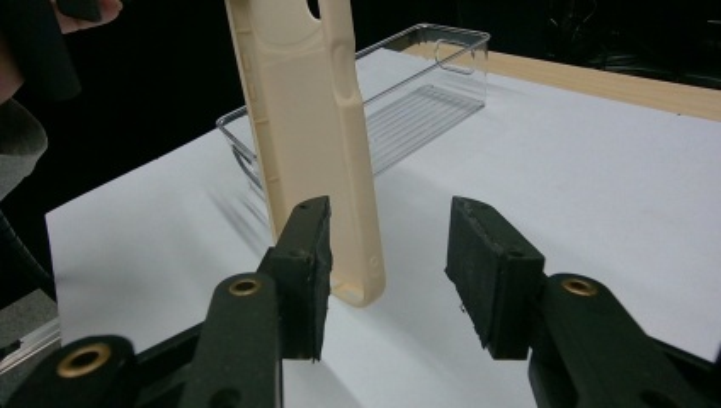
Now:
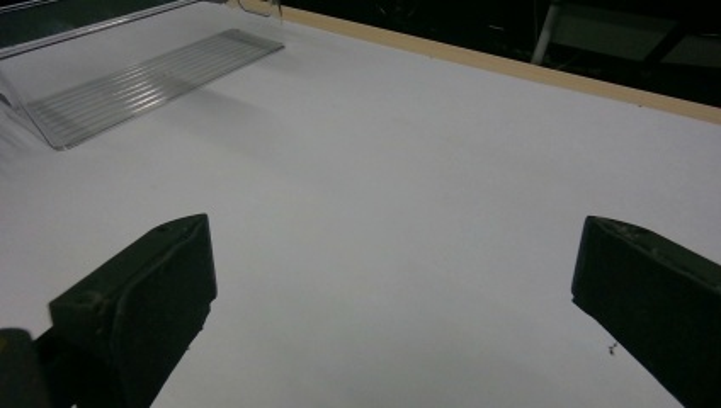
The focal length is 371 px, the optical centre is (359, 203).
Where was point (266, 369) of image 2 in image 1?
out of view
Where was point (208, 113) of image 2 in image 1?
[418, 190]
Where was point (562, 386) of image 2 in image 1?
out of view
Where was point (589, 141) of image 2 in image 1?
out of view
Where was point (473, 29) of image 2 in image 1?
[676, 29]
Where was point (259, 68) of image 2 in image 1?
[462, 133]
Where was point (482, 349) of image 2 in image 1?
out of view
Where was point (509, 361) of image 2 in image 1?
out of view
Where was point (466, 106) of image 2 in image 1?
out of view
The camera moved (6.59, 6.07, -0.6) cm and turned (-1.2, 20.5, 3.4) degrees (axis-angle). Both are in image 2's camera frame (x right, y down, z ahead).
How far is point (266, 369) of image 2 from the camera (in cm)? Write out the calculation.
Same point in image 1: out of view, so can't triangulate
Depth by eye ≈ 16.3 cm
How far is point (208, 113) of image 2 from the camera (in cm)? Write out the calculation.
Same point in image 1: (418, 190)
Lens distortion: small
Without the rotation = (418, 190) rotated by (1.2, -20.5, -3.4) degrees = (283, 182)
Shift in x = 283 - 208 = 75 px
Pixels from centre = 283 - 359 = -76 px
Depth = (focal length × move right - pixels from centre × move ahead) / shift = (371 × 6.59 - (-76) × (-0.6)) / 75 = (2444.89 - 45.6) / 75 = 2399.29 / 75 = 32.0 cm
